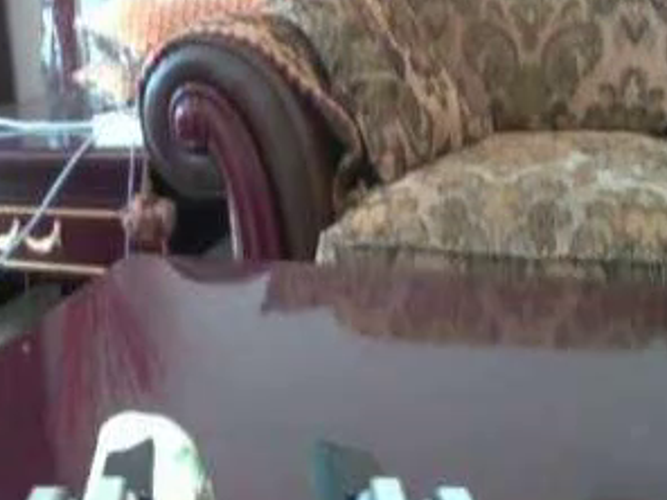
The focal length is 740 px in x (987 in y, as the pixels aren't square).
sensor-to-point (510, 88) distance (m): 1.58
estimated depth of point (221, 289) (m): 0.68
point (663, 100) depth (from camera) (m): 1.52
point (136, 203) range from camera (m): 1.28
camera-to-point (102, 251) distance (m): 1.41
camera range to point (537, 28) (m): 1.57
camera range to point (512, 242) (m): 1.07
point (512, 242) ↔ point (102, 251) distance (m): 0.78
